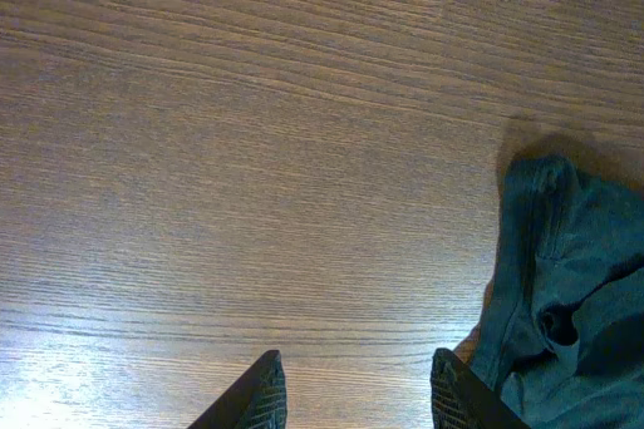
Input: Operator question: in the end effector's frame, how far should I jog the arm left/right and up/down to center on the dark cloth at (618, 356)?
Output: 179 mm to the right, then 133 mm down
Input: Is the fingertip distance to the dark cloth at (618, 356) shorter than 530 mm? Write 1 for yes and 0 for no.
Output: 1
